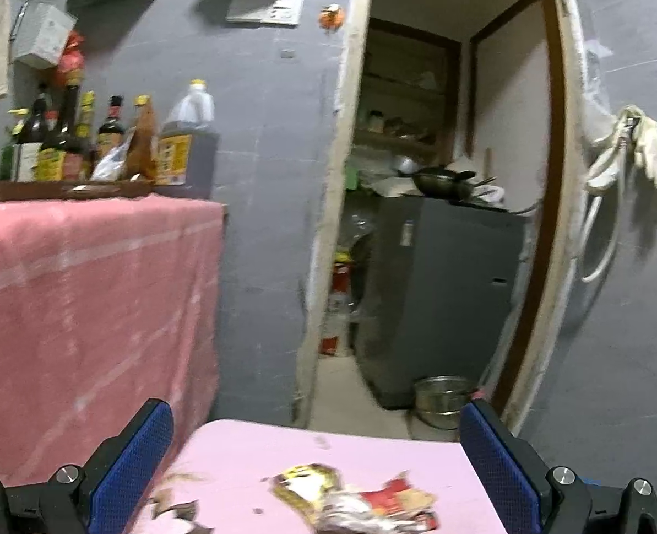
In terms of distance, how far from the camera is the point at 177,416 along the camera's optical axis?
39.8 centimetres

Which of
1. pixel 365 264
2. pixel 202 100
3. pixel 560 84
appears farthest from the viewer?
pixel 365 264

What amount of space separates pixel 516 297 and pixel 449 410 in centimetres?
55.9

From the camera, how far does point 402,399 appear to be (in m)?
1.282

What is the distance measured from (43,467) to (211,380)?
0.527 m

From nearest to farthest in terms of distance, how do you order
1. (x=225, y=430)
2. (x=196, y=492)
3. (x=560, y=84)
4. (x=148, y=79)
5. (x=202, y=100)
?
(x=196, y=492) < (x=225, y=430) < (x=202, y=100) < (x=148, y=79) < (x=560, y=84)

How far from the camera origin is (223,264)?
74.2 cm

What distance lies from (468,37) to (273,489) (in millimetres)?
2504

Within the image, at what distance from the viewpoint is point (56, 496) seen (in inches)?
1.72

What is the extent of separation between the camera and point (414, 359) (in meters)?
1.249

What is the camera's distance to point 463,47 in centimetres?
181.4

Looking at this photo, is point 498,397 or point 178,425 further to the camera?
point 498,397

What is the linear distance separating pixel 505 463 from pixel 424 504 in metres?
0.274

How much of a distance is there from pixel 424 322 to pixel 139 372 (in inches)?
42.95

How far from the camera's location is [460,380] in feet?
3.741

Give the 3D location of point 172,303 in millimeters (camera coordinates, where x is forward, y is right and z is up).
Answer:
(388, -195, -43)

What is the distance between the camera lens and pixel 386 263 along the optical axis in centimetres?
143.4

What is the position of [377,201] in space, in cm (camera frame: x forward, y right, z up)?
(195.8, 28.9, 38.5)

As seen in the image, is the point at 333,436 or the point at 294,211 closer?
the point at 333,436

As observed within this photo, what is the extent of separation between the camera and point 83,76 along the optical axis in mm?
606

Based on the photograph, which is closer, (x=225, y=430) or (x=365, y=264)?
(x=225, y=430)

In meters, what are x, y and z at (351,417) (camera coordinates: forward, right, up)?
(1.218, 0.095, -0.580)

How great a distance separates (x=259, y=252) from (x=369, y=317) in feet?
3.031
